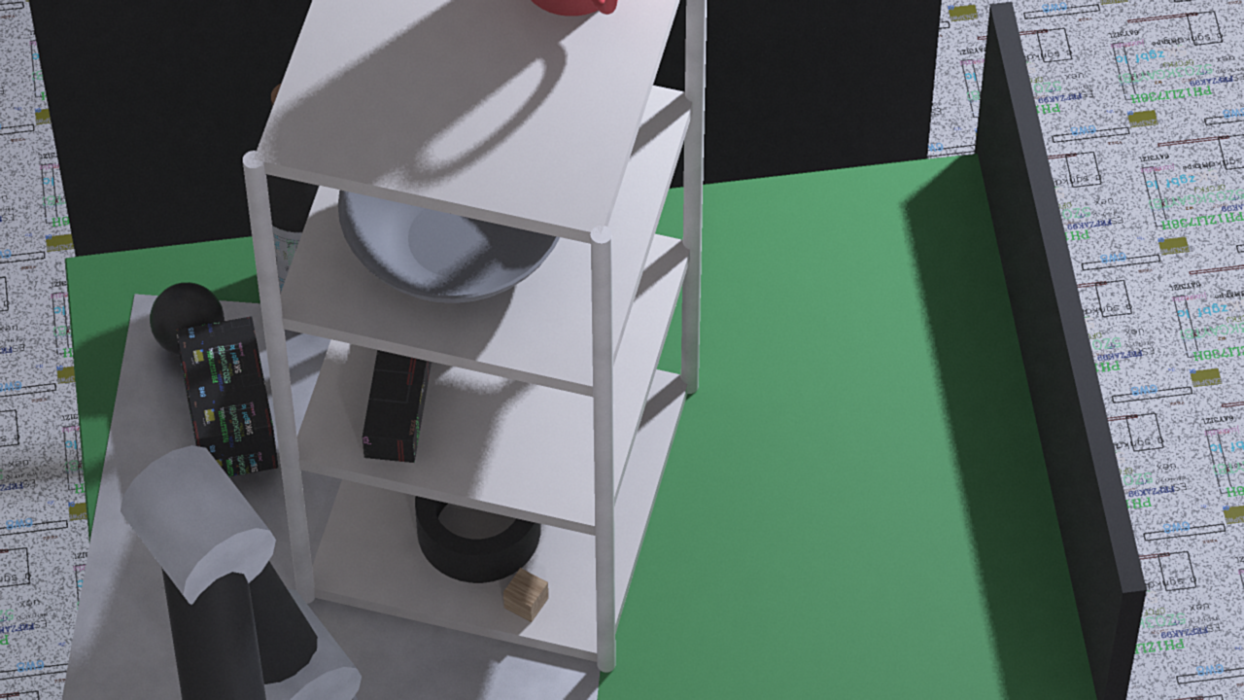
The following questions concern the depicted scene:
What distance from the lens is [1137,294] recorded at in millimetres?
5161

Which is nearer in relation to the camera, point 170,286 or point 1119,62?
point 170,286

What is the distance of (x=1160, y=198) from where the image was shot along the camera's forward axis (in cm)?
523.1

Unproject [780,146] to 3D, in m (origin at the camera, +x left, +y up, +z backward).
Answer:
(-0.161, 0.207, -4.693)

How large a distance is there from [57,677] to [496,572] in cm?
103.6

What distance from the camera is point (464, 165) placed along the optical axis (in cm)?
346.7

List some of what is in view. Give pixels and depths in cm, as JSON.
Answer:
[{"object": "ball", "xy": [183, 312], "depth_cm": 410.8}]

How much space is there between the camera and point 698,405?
413.1 centimetres

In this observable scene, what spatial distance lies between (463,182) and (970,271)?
2.848 feet

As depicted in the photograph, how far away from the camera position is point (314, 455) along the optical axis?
3.833 metres

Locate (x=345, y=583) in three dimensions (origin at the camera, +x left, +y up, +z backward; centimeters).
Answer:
(24.0, -20.3, -401.3)

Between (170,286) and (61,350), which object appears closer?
(170,286)

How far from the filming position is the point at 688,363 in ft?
13.432

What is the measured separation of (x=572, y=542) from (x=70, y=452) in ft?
3.815

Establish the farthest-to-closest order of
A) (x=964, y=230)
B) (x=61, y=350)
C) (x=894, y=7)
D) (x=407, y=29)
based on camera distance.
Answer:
(x=61, y=350), (x=894, y=7), (x=964, y=230), (x=407, y=29)

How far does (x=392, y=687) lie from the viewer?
3976 mm

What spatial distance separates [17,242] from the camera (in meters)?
5.203

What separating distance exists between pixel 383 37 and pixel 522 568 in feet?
2.156
